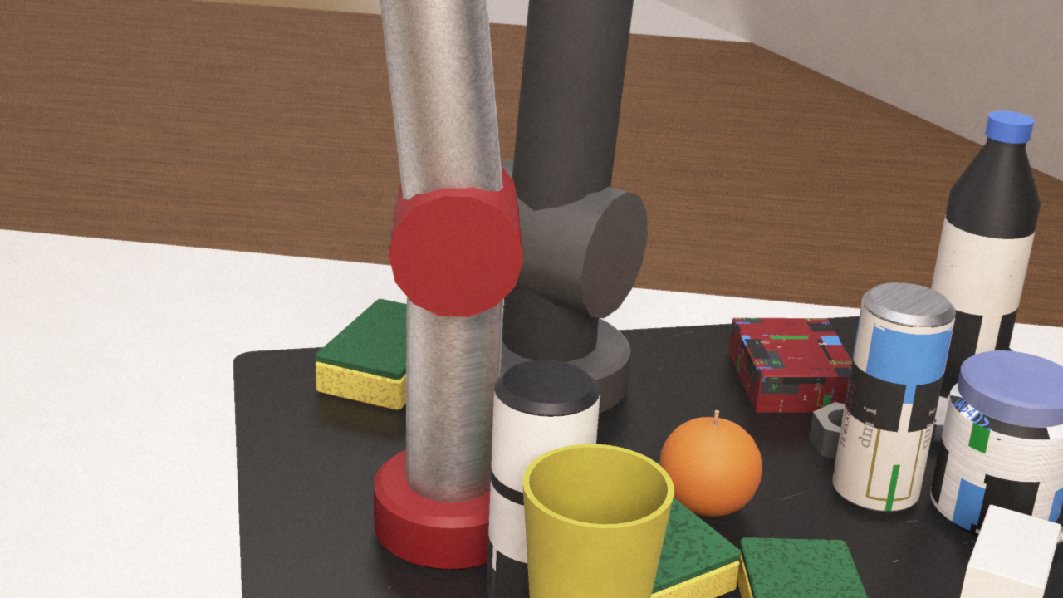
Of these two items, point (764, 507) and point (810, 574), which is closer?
point (810, 574)

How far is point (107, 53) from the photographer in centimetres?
474.9

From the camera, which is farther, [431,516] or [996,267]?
[996,267]

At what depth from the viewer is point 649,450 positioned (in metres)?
0.880

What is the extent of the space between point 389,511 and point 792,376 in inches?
12.29

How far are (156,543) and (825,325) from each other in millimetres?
496

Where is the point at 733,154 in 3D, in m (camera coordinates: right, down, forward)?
(0.606, -0.432, 4.079)

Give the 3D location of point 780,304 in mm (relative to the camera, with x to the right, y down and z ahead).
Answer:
(199, 4, 1090)

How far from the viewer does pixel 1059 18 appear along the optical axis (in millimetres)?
3919

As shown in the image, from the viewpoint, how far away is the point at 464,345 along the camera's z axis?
713 mm

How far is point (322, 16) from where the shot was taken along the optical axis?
5.358 metres

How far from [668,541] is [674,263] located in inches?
102.55

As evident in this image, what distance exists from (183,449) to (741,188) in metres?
3.097

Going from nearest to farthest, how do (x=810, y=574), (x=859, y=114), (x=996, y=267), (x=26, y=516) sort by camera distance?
(x=810, y=574)
(x=26, y=516)
(x=996, y=267)
(x=859, y=114)

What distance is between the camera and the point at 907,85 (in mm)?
4535

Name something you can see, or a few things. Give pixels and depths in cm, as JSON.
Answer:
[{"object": "can", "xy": [893, 396], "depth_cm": 78.8}, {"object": "box", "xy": [1011, 556], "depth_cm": 71.2}]

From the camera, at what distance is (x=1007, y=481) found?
0.781 m

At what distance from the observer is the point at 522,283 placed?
884 millimetres
